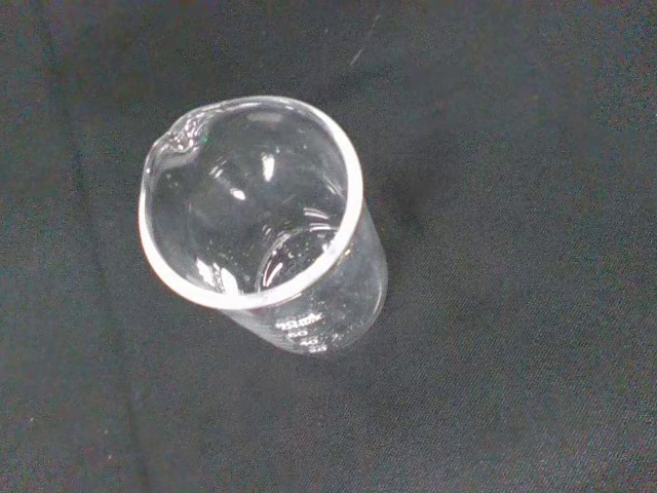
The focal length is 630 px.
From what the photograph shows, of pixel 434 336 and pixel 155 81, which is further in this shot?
pixel 155 81

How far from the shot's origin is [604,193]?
8.43 inches

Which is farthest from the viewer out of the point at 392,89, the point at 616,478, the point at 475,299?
the point at 392,89

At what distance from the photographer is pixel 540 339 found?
0.203m

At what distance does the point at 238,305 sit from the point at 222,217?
4.4 centimetres

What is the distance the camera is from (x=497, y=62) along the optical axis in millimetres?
238

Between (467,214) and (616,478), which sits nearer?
(616,478)

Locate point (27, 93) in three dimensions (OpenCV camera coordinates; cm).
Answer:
(-13.4, -6.8, 27.8)

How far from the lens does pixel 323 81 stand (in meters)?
0.251

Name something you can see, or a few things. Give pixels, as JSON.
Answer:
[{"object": "beaker", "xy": [256, 221]}]

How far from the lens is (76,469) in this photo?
0.715ft

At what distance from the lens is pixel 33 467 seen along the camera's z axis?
221 mm

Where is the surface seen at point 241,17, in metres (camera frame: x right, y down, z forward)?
(-0.038, -0.098, 0.269)

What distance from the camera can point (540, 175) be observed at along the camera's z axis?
22.1 centimetres

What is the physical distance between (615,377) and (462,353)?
0.151ft

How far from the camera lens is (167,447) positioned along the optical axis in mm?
215

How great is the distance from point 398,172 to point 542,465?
0.359 feet

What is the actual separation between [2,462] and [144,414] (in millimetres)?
55
